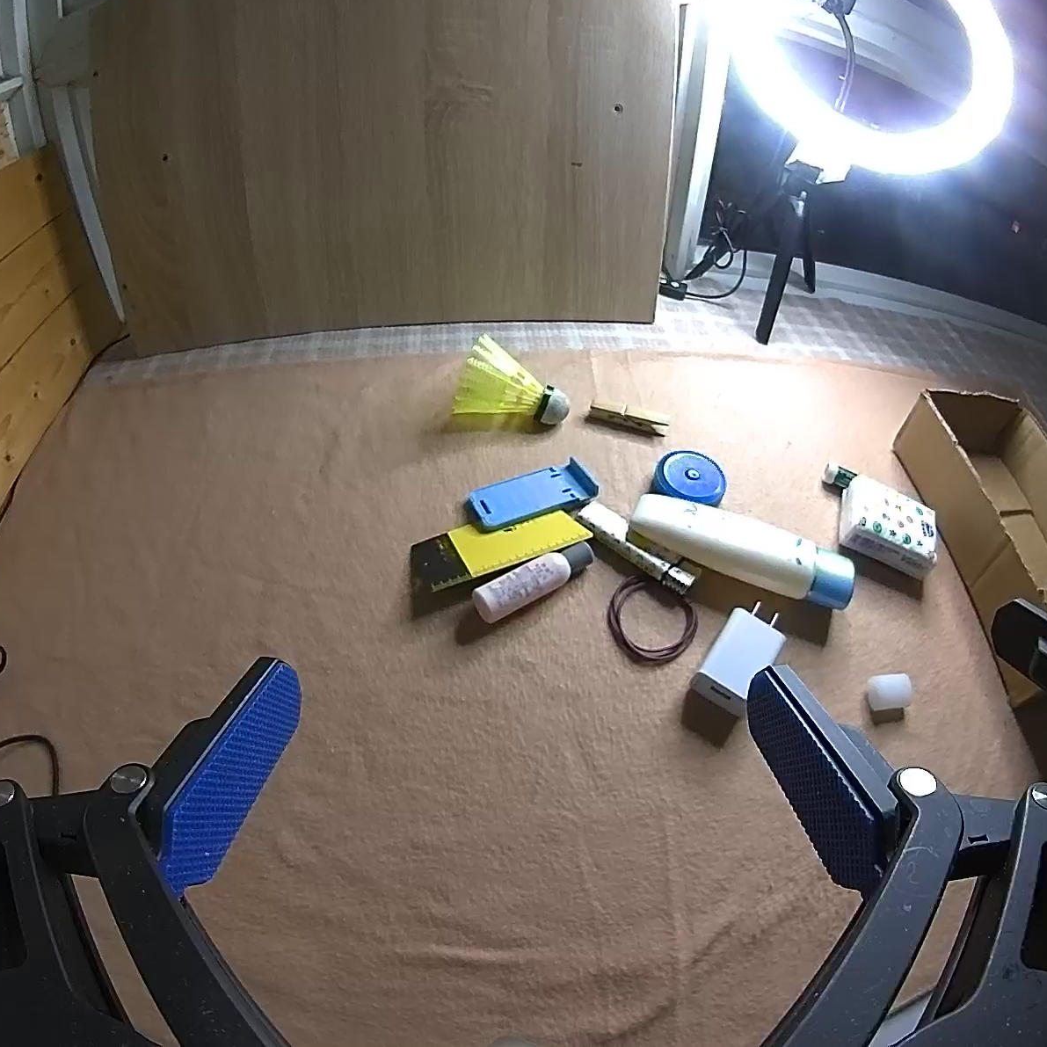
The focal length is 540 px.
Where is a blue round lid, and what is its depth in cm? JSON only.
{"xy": [690, 477], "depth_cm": 35.0}
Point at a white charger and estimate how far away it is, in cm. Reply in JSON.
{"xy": [749, 643], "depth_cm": 26.4}
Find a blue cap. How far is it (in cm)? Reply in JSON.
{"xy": [832, 588], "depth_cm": 28.0}
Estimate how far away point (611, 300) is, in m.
0.48
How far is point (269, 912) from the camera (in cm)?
18.4
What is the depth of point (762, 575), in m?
0.29
